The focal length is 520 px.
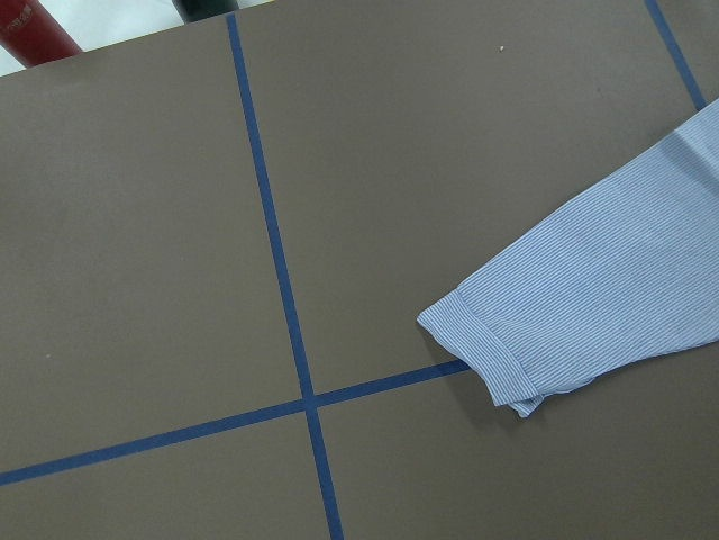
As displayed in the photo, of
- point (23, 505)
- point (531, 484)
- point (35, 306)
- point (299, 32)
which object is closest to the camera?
point (531, 484)

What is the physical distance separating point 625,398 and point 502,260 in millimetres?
144

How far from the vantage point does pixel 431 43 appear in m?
0.51

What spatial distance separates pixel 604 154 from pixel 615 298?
0.13 metres

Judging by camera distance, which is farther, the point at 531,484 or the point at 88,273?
the point at 88,273

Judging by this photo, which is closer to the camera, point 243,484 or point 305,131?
point 243,484

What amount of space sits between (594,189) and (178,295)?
0.38 meters

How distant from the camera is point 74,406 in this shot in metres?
0.45

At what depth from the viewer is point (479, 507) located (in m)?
0.40

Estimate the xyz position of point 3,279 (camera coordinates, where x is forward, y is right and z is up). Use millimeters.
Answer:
(483, -330, -6)

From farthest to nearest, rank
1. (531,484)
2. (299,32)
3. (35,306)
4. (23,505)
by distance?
(299,32), (35,306), (23,505), (531,484)

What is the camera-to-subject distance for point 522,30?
0.50 m

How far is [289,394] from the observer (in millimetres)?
433

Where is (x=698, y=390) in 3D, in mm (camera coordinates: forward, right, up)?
(406, 264, -92)

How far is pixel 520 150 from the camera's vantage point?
1.545 ft

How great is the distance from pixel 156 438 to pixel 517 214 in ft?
1.18

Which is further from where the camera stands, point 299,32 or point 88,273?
point 299,32

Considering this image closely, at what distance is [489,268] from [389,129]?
0.16m

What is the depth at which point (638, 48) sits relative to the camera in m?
0.49

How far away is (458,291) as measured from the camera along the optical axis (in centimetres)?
43.9

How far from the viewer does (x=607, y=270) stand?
434 millimetres

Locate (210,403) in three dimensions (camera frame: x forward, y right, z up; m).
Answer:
(0.437, -0.125, -0.109)

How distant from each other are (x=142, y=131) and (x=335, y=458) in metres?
0.36
